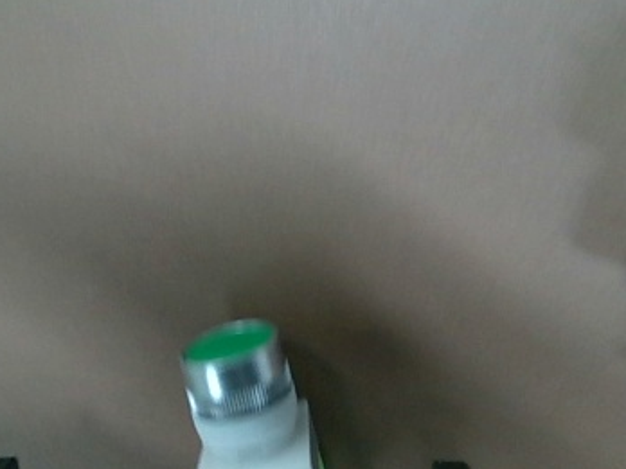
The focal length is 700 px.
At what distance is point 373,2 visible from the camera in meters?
0.174

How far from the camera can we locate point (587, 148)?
186 millimetres

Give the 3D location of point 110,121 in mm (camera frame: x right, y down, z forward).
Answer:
(-53, -30, 179)

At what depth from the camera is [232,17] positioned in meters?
0.173

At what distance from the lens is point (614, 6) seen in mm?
176

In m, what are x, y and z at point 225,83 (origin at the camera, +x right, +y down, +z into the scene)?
(-0.023, -0.039, 0.178)

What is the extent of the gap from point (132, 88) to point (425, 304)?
0.098 metres

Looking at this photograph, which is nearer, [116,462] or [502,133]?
[502,133]

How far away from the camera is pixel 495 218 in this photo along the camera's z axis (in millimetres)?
190

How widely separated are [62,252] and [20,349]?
3.2 centimetres

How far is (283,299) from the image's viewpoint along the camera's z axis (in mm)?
194

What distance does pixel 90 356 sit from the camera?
0.646 feet

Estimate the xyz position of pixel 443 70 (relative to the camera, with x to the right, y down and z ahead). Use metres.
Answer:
(0.033, -0.042, 0.179)

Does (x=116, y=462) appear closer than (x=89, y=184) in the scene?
No

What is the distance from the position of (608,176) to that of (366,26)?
0.076 m

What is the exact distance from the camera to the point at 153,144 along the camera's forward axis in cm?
18.1

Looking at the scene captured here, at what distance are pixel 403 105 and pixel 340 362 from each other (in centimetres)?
7.4

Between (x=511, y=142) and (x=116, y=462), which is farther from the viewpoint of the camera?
(x=116, y=462)

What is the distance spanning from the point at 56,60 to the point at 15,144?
0.025 meters

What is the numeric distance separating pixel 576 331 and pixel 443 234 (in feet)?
0.157

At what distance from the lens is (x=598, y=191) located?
189 mm
